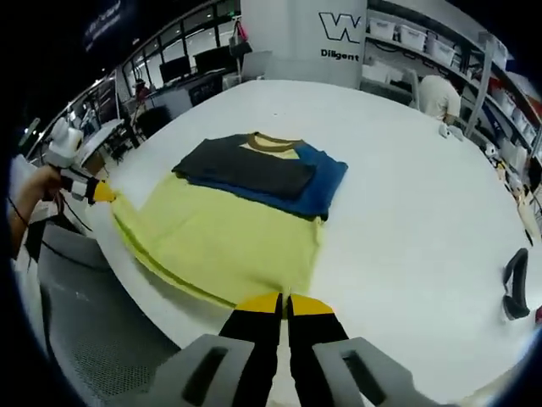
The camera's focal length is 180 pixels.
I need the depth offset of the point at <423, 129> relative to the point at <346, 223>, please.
23.8 cm

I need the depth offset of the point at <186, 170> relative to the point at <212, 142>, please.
-7.6 cm

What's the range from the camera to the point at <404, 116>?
56.0 cm

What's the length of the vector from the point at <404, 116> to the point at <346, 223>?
69.1 cm

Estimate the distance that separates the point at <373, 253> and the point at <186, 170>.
38.0 cm

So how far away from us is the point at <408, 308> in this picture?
16.9 cm

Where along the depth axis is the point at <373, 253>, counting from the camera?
22.6 cm

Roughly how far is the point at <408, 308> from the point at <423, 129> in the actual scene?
70.4 cm

